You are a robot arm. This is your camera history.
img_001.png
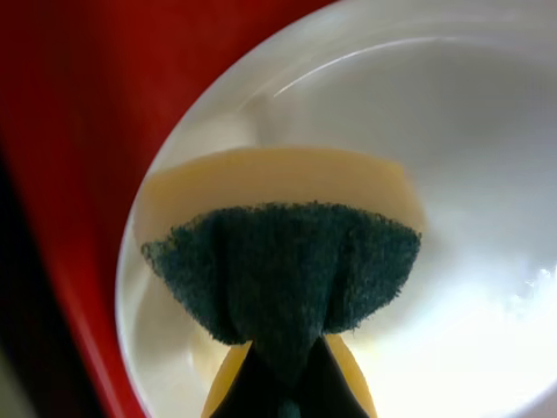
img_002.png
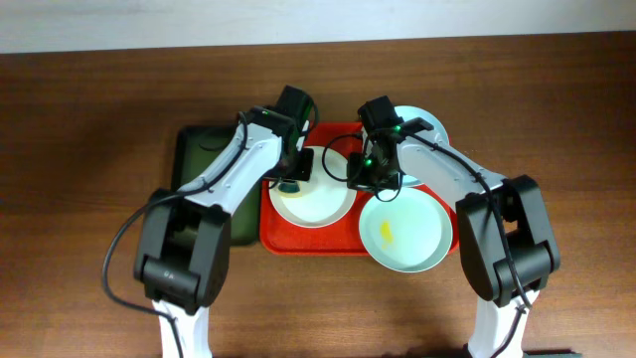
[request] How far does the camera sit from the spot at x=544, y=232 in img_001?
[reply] 12cm.
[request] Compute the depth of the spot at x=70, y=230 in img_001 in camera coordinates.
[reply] 11cm.
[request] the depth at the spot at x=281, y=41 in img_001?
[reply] 10cm.
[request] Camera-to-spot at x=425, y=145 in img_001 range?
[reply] 11cm.
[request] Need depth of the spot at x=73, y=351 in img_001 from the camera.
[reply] 12cm.
